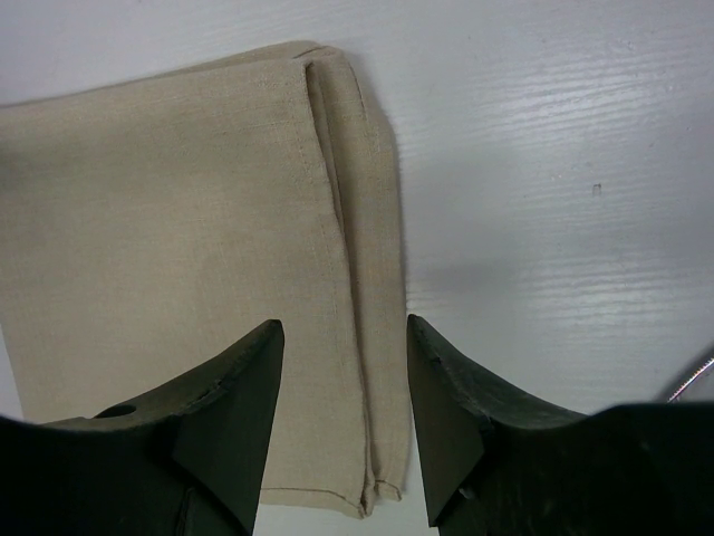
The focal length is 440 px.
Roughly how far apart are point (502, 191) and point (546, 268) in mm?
40

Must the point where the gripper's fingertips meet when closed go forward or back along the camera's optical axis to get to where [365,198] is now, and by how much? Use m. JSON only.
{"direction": "forward", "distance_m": 0.061}

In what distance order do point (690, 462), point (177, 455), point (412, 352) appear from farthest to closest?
point (412, 352) > point (177, 455) > point (690, 462)

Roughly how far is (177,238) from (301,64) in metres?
0.114

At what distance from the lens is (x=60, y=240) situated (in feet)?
0.862

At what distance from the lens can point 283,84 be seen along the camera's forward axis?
0.670 feet

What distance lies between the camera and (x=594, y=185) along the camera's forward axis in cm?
18.5

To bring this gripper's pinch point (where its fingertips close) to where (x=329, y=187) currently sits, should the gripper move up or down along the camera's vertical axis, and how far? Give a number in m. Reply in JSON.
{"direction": "up", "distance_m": 0.060}

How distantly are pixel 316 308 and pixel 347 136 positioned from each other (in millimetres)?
88

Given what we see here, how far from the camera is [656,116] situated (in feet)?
0.569

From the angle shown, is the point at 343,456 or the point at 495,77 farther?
the point at 343,456

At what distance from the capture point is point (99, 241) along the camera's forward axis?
255 millimetres

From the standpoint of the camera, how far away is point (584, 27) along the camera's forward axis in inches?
6.78

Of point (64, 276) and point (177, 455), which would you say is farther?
point (64, 276)

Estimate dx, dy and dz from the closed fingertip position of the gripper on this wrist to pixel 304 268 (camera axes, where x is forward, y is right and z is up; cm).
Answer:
(7.8, -2.3, 2.1)

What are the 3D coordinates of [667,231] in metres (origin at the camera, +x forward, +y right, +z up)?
(0.182, 0.129, 0.016)

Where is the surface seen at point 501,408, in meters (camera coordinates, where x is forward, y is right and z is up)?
(0.074, 0.024, -0.023)

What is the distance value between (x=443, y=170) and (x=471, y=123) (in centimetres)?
2.3

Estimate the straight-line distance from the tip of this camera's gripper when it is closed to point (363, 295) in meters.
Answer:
0.074

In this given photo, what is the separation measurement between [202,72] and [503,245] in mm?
167

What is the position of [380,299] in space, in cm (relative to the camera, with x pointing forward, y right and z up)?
(22.1, 1.1, -1.4)

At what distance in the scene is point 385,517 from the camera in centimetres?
25.2

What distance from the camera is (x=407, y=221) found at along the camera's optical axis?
0.208m

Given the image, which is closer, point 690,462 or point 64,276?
point 690,462

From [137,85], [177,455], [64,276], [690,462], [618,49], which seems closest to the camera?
[690,462]

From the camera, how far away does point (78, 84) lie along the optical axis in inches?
9.27
